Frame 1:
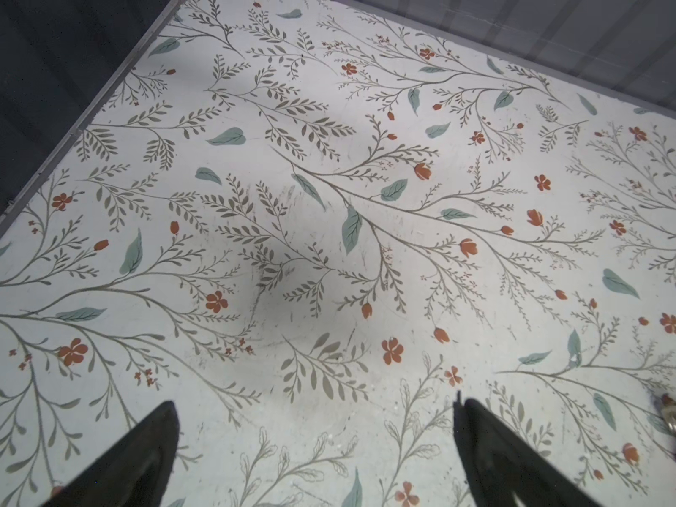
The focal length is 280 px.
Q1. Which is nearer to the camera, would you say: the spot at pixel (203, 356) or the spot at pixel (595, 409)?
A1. spot at pixel (203, 356)

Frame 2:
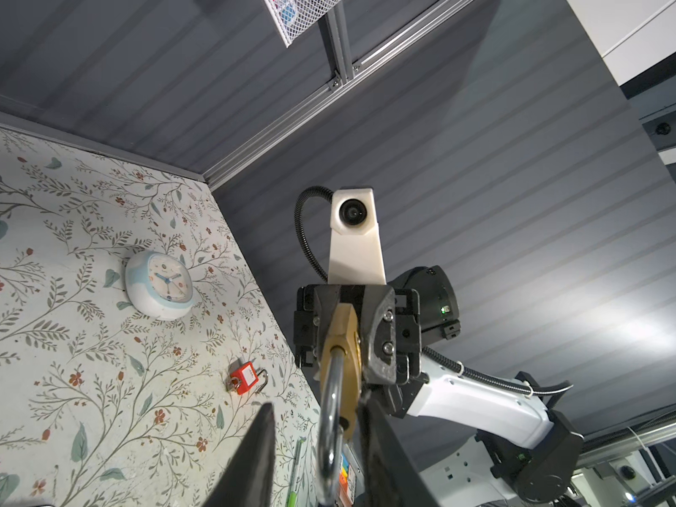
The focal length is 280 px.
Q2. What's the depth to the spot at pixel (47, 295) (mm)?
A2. 288

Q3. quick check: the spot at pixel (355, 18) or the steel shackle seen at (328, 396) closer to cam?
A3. steel shackle seen at (328, 396)

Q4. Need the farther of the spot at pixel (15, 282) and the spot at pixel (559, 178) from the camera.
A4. spot at pixel (559, 178)

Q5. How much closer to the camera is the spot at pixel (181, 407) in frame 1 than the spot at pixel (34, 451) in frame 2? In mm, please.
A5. 58

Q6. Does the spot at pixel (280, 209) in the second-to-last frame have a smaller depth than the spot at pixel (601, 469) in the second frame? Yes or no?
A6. yes

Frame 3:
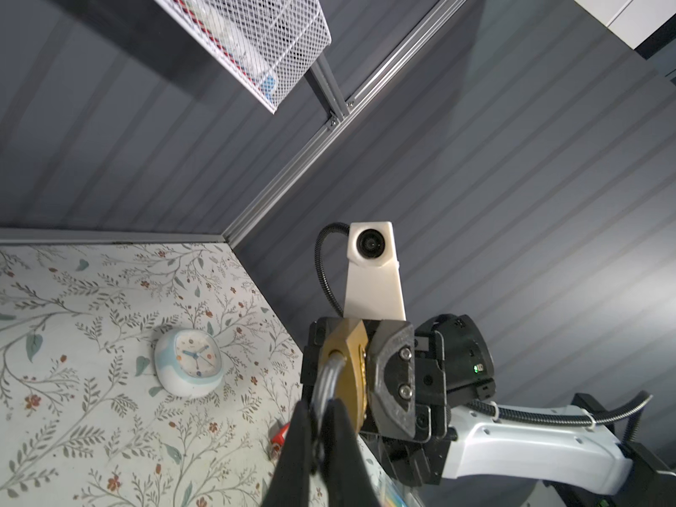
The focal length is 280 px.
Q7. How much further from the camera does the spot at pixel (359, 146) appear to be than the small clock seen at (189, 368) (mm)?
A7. 342

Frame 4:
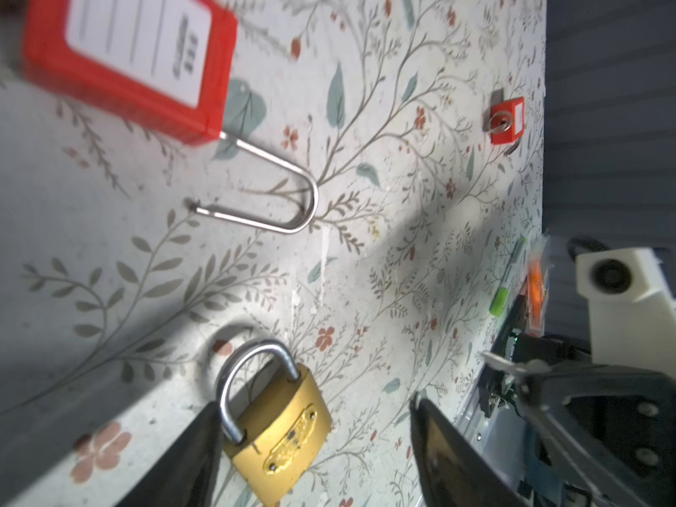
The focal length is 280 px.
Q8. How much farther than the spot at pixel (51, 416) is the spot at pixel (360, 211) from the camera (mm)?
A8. 97

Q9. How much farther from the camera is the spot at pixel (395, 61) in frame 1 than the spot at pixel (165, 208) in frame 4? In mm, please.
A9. 210

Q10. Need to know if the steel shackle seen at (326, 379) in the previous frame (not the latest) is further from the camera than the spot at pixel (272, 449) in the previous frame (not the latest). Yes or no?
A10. no

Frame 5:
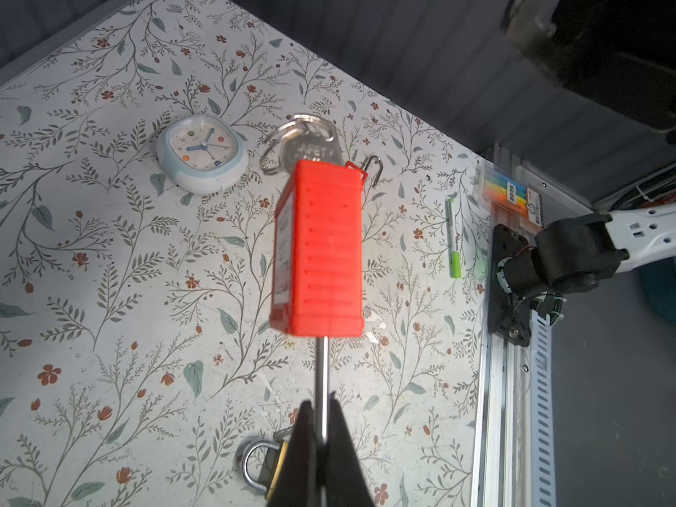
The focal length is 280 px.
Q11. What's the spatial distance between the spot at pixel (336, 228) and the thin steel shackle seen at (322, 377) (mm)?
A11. 41

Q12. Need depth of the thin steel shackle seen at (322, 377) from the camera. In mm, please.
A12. 83

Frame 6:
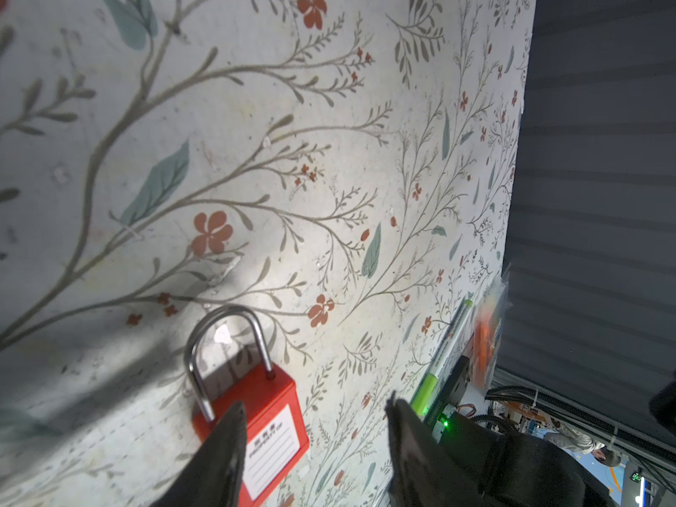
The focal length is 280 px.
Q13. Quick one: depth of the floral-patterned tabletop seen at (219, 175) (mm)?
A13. 96

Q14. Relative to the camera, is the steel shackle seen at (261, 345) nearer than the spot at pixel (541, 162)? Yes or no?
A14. yes

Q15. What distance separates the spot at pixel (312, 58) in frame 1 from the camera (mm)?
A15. 289

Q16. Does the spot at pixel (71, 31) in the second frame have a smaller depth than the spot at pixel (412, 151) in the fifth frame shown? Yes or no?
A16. yes

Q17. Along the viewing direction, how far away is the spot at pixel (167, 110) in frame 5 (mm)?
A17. 388

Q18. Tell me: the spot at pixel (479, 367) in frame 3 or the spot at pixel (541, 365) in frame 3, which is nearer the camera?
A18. spot at pixel (479, 367) in frame 3

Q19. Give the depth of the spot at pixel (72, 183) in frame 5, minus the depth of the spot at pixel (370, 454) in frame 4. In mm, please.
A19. 94

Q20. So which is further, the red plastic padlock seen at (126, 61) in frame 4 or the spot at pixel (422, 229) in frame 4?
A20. spot at pixel (422, 229) in frame 4

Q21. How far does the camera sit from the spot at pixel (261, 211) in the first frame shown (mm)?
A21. 223

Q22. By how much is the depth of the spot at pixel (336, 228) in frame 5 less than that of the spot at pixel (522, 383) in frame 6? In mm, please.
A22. 568

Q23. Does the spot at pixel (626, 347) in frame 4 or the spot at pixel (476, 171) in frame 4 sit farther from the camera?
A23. spot at pixel (476, 171) in frame 4

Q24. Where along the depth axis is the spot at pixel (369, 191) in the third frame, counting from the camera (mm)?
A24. 744

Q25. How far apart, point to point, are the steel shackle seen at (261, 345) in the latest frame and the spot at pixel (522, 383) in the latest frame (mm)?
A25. 715

